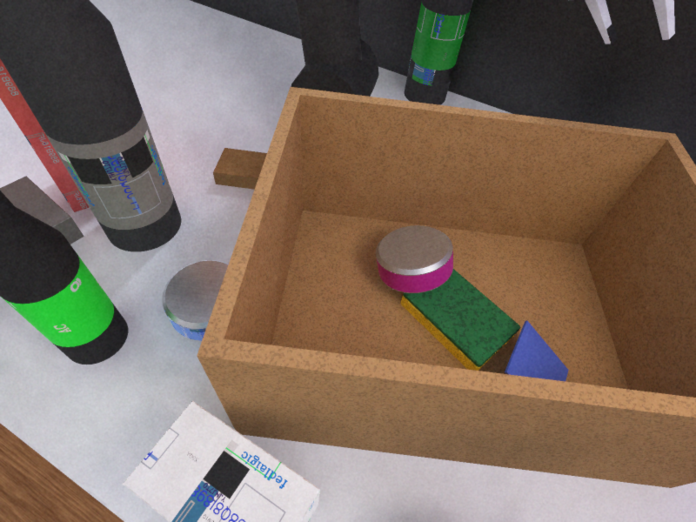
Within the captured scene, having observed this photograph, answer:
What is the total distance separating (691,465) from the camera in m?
0.318

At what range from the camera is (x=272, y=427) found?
350 millimetres

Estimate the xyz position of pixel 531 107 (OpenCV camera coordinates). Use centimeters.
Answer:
(31.7, -26.5, 71.3)

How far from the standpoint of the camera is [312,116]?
437mm

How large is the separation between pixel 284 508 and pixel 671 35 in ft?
1.801

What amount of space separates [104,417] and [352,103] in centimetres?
38.2

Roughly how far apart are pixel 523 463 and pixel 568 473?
5.1 centimetres

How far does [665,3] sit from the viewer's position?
15.22 inches

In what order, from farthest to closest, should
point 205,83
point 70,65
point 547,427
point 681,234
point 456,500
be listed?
point 205,83
point 681,234
point 456,500
point 70,65
point 547,427

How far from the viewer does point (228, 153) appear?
581 mm

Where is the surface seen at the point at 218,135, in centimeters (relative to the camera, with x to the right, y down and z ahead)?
(-20.0, -19.5, 63.9)

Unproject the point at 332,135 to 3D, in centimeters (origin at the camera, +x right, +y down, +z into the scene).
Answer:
(-1.7, -13.8, 45.3)

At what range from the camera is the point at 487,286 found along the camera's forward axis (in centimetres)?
49.7

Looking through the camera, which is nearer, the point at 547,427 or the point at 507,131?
the point at 547,427

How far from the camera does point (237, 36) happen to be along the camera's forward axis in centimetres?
83.6

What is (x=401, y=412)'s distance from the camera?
0.287 meters

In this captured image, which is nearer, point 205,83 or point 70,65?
point 70,65

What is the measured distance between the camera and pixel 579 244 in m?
0.549

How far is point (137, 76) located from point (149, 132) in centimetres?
38.9

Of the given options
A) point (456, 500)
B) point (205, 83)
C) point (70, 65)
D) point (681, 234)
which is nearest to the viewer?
point (70, 65)

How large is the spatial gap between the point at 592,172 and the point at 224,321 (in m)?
0.425

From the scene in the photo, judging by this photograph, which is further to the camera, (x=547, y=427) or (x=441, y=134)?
(x=441, y=134)

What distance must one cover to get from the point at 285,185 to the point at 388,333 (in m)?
0.191
